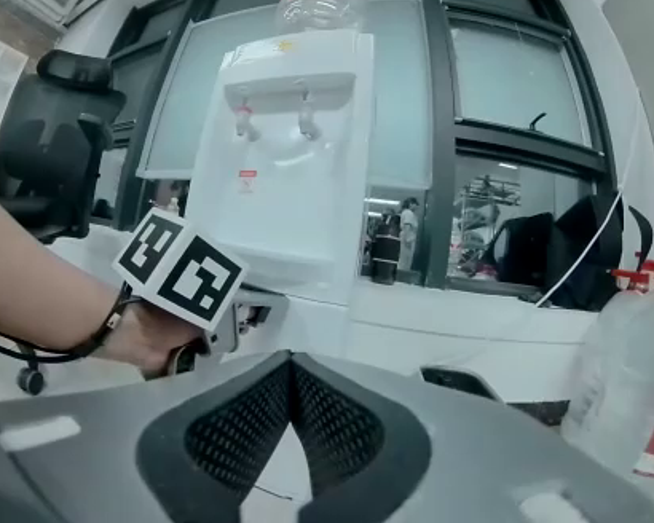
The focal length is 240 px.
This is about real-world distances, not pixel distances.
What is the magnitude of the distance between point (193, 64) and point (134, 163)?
753 millimetres

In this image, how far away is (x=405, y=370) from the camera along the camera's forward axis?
2.085ft

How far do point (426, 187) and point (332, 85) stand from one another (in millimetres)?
740

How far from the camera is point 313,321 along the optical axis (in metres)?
0.326

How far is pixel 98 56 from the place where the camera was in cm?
111.3

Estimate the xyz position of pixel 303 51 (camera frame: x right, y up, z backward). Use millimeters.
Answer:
(-28, 340, -313)

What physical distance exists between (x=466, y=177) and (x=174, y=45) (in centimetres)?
197.5

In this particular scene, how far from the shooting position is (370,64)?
0.304m

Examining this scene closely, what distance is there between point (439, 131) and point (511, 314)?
2.336ft

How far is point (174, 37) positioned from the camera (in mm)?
1060

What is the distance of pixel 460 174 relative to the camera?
964 mm

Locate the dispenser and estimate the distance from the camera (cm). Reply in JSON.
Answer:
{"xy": [294, 153], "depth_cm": 35.7}

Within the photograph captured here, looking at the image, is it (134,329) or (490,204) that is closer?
(134,329)

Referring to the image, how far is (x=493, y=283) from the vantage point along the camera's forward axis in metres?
0.906

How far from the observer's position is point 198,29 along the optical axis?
1119 mm

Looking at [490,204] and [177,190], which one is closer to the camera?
[490,204]

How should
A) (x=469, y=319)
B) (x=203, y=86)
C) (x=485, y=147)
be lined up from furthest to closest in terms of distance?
(x=203, y=86) > (x=485, y=147) > (x=469, y=319)

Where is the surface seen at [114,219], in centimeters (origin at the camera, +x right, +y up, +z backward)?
(-125.6, 23.3, -110.3)
